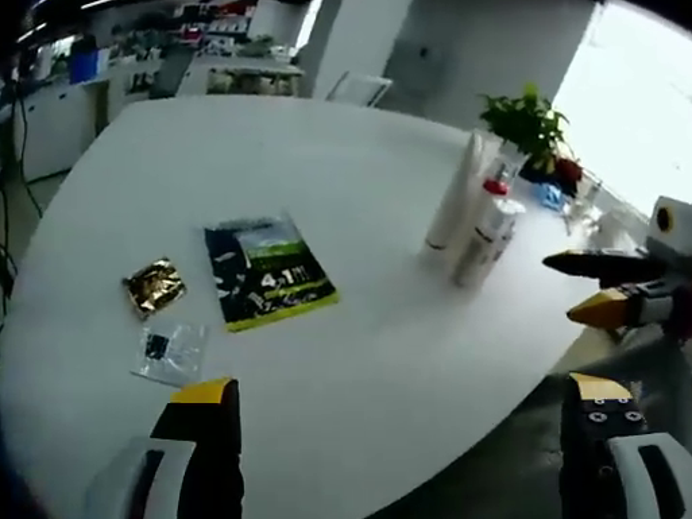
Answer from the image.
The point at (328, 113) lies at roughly 35 inches from the camera.
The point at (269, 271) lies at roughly 12 inches from the camera.
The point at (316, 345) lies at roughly 10 inches from the camera.
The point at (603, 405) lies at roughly 2 inches from the camera.
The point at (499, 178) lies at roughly 12 inches from the camera.
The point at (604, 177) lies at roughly 58 inches from the camera.
